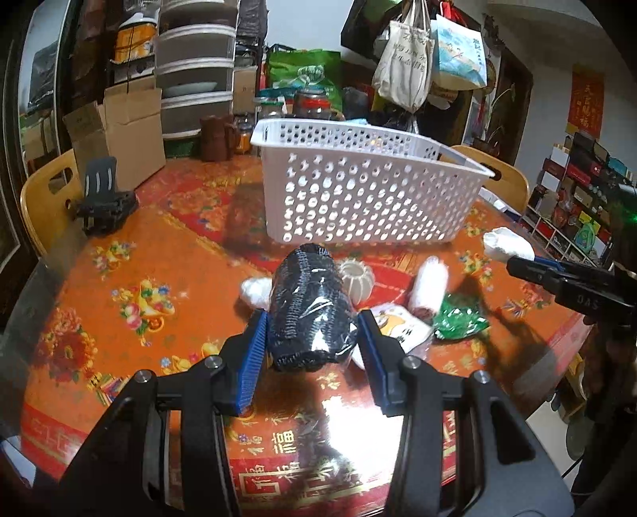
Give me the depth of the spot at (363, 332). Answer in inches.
3.9 inches.
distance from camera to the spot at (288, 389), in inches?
6.1 inches.
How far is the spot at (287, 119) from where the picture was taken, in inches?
14.2 inches.
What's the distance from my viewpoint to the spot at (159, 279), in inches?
8.8 inches.
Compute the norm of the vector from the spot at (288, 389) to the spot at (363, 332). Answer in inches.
3.7 inches.
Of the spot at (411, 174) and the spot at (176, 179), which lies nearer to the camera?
The spot at (411, 174).
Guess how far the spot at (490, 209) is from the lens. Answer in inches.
19.1 inches.
